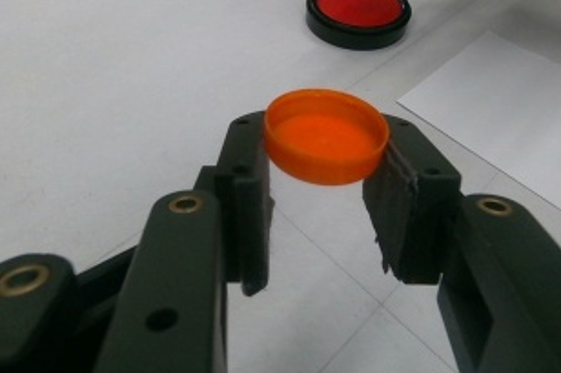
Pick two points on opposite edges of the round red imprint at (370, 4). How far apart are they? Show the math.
Real size ~ 5.5 cm
Endpoints: (317, 4), (399, 4)
Size in pixels = 399 - 317 = 82 px
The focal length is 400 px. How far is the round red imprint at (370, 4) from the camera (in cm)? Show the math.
Distance from the camera = focal length * real size / size in pixels = 400 * 5.5 / 82 = 26.8 cm
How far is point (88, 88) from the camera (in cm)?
21.8
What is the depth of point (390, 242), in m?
0.096
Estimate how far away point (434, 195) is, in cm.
8.4
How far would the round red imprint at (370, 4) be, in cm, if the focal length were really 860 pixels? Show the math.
Distance from the camera = focal length * real size / size in pixels = 860 * 5.5 / 82 = 57.7 cm
